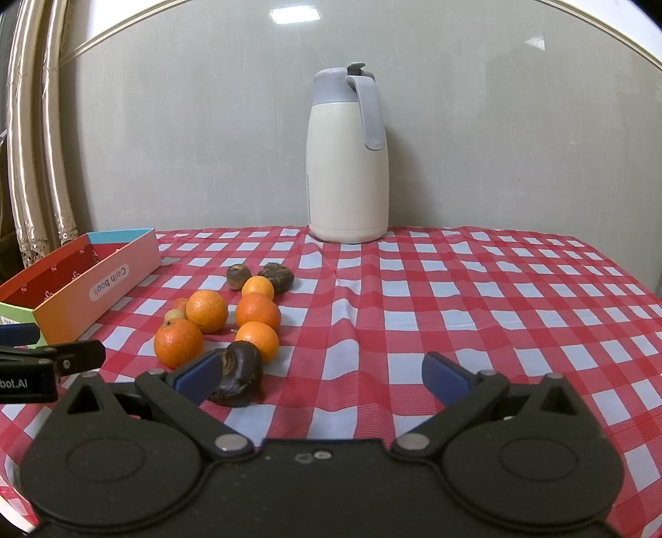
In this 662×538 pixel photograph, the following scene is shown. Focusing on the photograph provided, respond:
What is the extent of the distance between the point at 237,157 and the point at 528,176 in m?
0.58

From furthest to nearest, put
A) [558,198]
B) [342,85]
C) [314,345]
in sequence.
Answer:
[558,198]
[342,85]
[314,345]

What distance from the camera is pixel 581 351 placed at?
201 millimetres

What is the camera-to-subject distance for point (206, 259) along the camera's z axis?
43.1 centimetres

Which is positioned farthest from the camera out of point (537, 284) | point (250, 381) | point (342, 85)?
point (342, 85)

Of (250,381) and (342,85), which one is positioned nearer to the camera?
(250,381)

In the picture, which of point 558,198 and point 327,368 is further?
point 558,198

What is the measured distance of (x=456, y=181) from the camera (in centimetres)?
51.8

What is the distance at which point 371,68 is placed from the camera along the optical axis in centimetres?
45.0

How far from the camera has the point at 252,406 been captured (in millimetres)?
188

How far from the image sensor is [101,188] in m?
0.61

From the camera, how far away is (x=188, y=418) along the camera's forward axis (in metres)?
0.06

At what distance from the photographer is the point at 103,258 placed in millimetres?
425

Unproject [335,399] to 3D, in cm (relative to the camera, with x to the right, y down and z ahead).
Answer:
(0.8, 7.8, 19.1)

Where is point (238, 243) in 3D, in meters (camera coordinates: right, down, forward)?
(-0.138, -0.060, 0.485)

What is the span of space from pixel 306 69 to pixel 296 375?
517 millimetres

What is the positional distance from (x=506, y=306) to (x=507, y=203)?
0.34 meters

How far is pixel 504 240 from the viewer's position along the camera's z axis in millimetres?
457

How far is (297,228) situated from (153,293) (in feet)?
0.90

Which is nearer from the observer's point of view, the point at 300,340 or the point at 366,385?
the point at 366,385

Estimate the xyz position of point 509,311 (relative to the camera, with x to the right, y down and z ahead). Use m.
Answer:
(0.189, 0.031, 0.272)

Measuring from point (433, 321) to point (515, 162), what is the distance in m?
0.43

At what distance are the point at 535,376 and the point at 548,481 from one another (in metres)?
0.20
